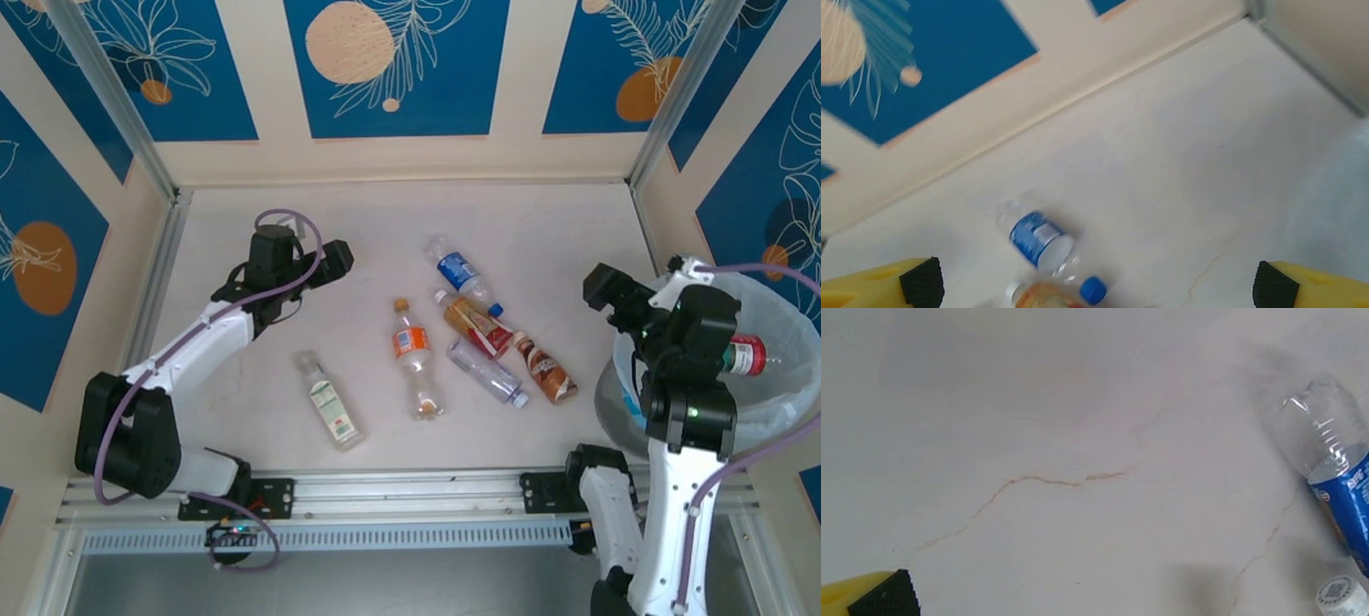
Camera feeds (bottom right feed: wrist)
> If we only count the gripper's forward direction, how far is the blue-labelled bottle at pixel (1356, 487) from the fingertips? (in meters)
0.199 meters
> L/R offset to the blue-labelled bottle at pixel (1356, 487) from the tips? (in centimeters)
13.6 centimeters right
